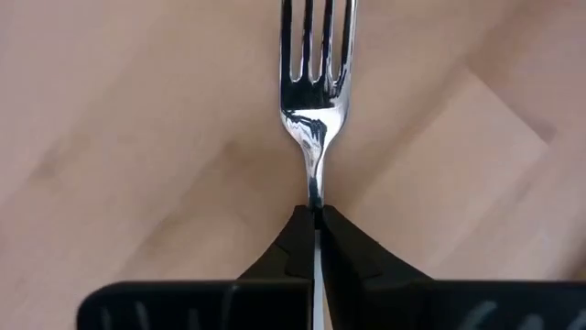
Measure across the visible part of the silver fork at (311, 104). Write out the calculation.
True size ≈ 2.3 cm
Endpoints: (280, 103), (347, 106)
Size in pixels = sqrt((347 - 280)^2 + (106 - 103)^2) = 67 px
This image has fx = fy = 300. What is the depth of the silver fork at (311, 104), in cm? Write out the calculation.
Distance = focal length * true size / size in pixels = 300 * 2.3 / 67 = 10.3 cm
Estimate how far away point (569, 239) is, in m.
0.116
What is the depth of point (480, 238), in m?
0.114
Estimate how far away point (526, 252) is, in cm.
11.6
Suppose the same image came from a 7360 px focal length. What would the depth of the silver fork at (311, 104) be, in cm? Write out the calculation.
Distance = focal length * true size / size in pixels = 7360 * 2.3 / 67 = 252.7 cm
